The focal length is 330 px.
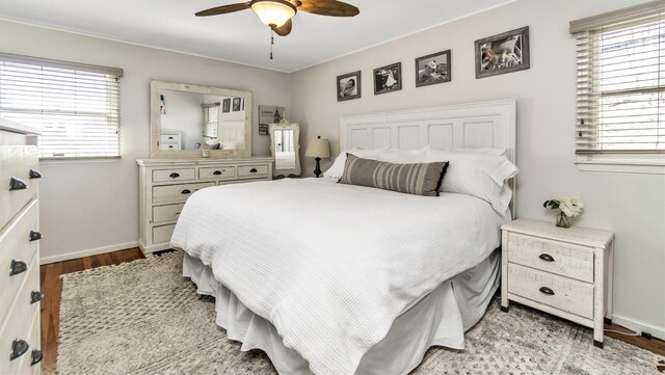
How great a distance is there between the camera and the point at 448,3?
272 cm

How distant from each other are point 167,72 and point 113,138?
100 cm

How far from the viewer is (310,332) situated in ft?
4.09

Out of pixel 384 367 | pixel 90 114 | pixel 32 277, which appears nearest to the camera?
pixel 32 277

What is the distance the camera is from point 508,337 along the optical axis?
6.57 feet

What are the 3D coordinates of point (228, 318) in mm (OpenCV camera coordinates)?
(-638, 800, 2012)

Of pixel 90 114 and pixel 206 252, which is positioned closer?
pixel 206 252

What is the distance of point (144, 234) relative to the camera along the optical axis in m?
3.61

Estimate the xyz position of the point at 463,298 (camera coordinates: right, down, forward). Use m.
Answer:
(0.82, 0.70, 2.06)

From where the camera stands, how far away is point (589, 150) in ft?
7.46

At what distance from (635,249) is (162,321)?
10.3ft

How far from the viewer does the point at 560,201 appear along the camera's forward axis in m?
2.25

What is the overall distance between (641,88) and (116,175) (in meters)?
4.67

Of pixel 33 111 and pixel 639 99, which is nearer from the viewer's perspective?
pixel 639 99

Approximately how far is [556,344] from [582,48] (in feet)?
6.44

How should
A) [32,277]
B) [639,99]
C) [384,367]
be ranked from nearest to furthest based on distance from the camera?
[32,277] < [384,367] < [639,99]

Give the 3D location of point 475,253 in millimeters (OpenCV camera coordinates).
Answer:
(877, 408, 2021)

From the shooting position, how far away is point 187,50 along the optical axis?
13.1 ft

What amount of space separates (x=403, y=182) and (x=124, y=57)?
334cm

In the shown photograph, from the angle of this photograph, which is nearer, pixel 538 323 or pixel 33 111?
pixel 538 323

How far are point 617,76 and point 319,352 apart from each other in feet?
8.34

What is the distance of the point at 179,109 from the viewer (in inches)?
157

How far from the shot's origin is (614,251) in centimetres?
222
